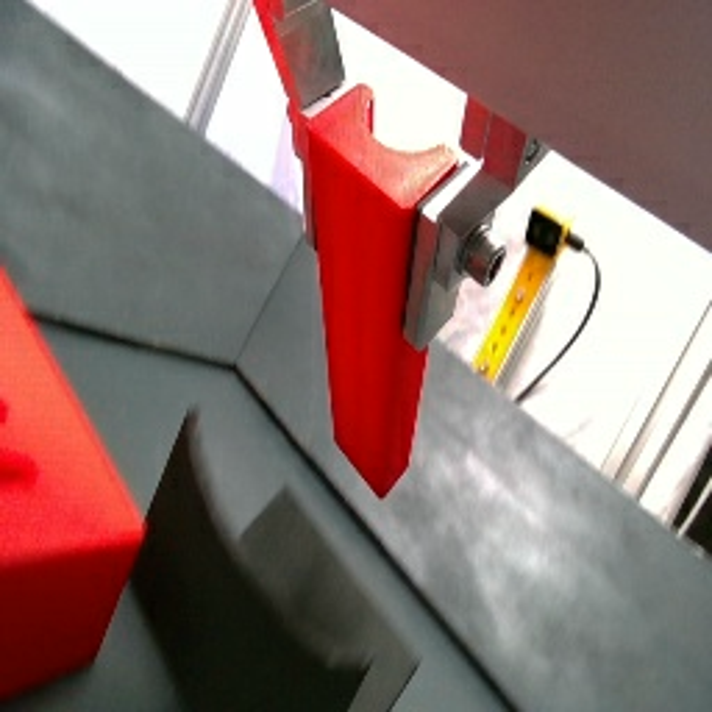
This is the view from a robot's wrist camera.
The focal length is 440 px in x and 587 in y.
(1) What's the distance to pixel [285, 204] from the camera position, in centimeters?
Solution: ~63.3 centimeters
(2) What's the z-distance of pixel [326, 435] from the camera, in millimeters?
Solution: ~453 millimeters
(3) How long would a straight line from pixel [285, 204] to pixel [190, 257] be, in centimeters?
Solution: ~19.8 centimeters
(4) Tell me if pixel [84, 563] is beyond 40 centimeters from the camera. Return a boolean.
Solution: false
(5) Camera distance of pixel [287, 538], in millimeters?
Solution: ~279 millimeters
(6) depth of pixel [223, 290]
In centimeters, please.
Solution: ~51.0 centimeters
